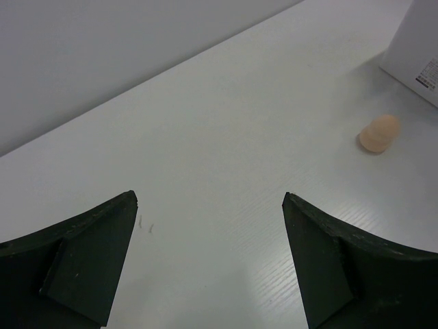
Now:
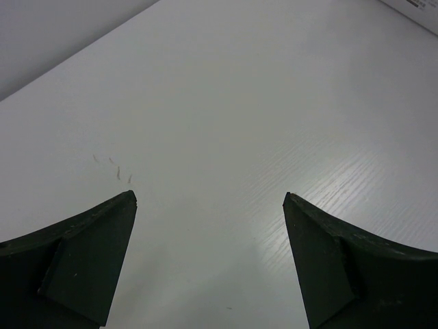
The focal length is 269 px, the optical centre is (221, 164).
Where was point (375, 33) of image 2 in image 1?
[389, 106]
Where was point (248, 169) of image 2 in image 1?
[266, 229]
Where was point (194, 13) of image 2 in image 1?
[222, 72]
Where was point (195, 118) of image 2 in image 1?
[218, 173]
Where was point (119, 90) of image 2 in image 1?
[147, 139]
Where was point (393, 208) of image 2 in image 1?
hidden
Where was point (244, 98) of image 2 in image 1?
[266, 157]
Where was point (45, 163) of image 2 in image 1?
[70, 204]
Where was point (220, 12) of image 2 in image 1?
[246, 74]
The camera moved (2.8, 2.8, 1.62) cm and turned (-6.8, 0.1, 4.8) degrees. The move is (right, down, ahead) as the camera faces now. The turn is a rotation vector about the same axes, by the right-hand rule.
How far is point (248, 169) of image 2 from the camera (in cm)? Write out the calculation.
Same point in image 1: (266, 229)
Lens distortion: small
Corrected for the turn = (266, 229) rotated by (6.8, -0.1, -4.8) degrees = (268, 192)
Shift in y = 192 - 169 = 23 px
Pixels from centre = 192 - 164 = 28 px
Depth = (focal length * move down - pixels from centre * move ahead) / shift = (269 * 2.8 - 28 * 1.62) / 23 = (753.2 - 45.36) / 23 = 707.84 / 23 = 30.8 cm
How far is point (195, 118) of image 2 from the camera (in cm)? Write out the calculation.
Same point in image 1: (218, 173)
Lens distortion: small
Corrected for the turn = (218, 173) rotated by (6.8, -0.1, -4.8) degrees = (217, 141)
Shift in y = 141 - 118 = 23 px
Pixels from centre = 141 - 164 = -23 px
Depth = (focal length * move down - pixels from centre * move ahead) / shift = (269 * 2.8 - (-23) * 1.62) / 23 = (753.2 - (-37.26)) / 23 = 790.46 / 23 = 34.4 cm
